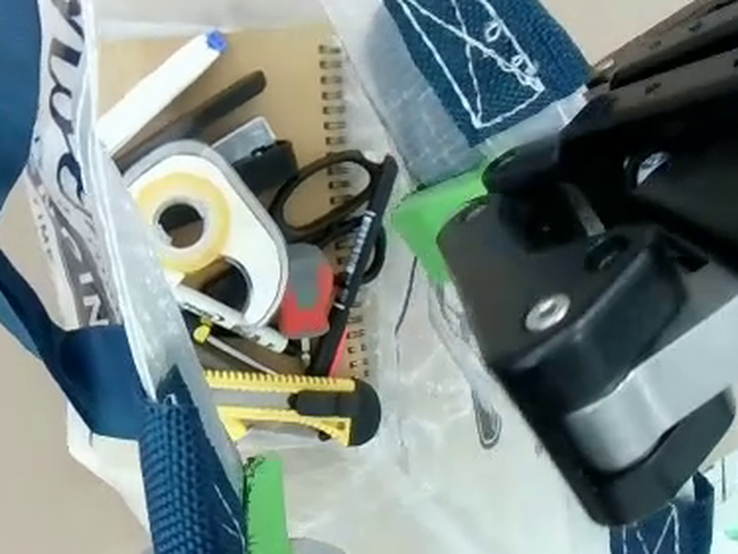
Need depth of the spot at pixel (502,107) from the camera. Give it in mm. approx. 123 mm
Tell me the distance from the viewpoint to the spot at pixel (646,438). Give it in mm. approx. 73 mm
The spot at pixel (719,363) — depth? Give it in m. approx. 0.072 m
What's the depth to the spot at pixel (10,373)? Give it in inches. approx. 13.8 in
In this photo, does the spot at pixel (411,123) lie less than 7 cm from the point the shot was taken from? no
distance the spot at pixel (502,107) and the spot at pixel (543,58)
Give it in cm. approx. 1.3 cm
